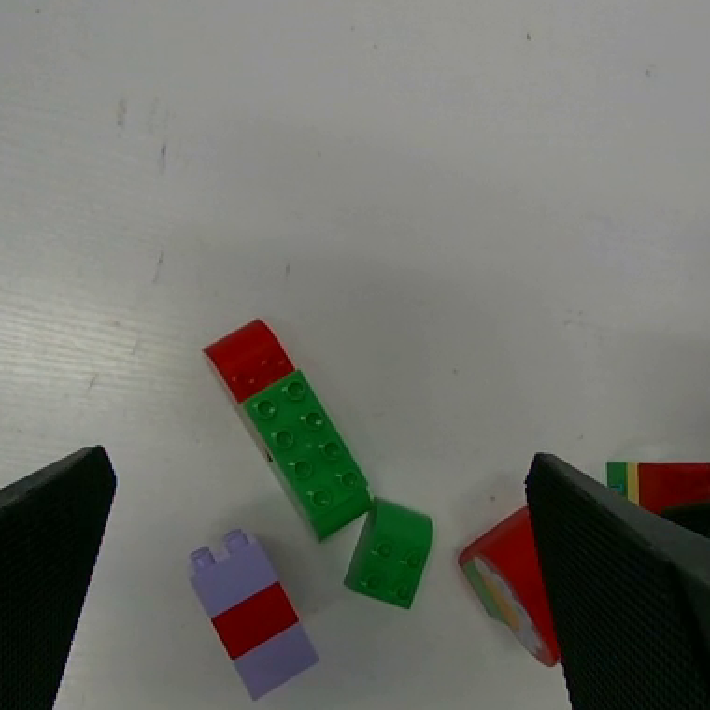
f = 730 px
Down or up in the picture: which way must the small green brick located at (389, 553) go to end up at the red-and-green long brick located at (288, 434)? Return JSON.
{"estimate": "up"}
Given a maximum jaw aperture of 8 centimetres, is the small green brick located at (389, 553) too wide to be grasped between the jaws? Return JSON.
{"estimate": false}
